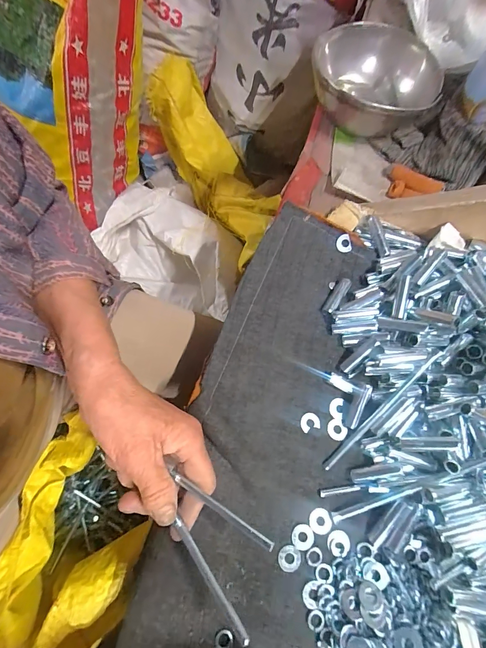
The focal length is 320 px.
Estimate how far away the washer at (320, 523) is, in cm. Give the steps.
Edge pixels: (320, 507), (320, 535)
Physical size ≈ 2.3 cm
Apparent size = 535 - 507 = 28 px
Distance = focal length * physical size / apparent size = 320 * 2.3 / 28 = 26.3 cm
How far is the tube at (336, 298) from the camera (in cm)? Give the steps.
Edge pixels: (345, 278), (325, 315)
Physical size ≈ 4.3 cm
Apparent size = sqrt((345 - 325)^2 + (315 - 278)^2) = 42 px
Distance = focal length * physical size / apparent size = 320 * 4.3 / 42 = 32.8 cm
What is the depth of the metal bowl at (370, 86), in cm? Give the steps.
Edge pixels: (313, 80), (443, 80)
Physical size ≈ 15.6 cm
Apparent size = 443 - 313 = 130 px
Distance = focal length * physical size / apparent size = 320 * 15.6 / 130 = 38.4 cm
